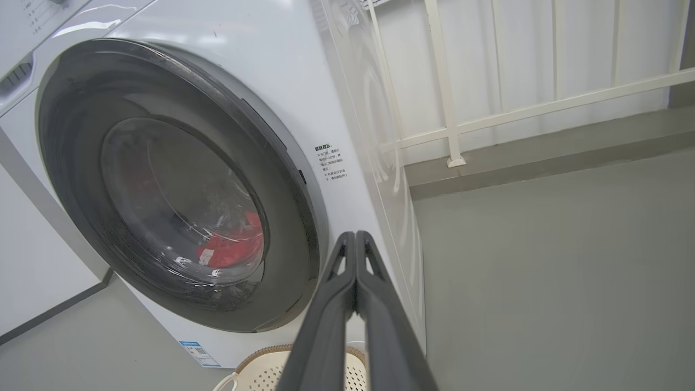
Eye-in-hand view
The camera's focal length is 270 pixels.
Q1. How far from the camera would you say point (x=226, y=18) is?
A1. 268 mm

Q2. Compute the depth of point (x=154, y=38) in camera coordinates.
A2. 291 mm

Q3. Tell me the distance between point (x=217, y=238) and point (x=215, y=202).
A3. 73 mm

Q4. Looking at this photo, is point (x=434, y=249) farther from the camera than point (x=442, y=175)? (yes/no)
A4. no

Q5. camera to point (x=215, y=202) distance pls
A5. 505 mm

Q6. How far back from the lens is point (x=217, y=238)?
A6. 524 mm

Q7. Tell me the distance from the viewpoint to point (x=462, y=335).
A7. 546 mm

